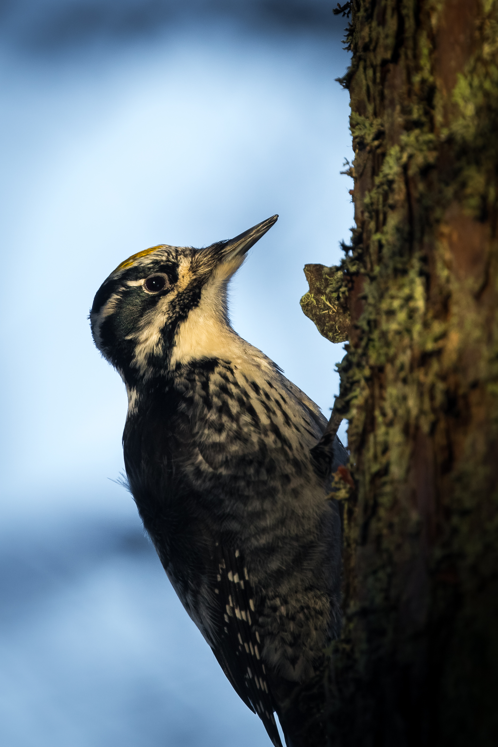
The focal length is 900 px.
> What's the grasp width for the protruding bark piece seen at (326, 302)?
The true width of the protruding bark piece seen at (326, 302) is 0.7in.
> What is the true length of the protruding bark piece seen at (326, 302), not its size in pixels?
At its longest, the protruding bark piece seen at (326, 302) measures roughly 1.2in.
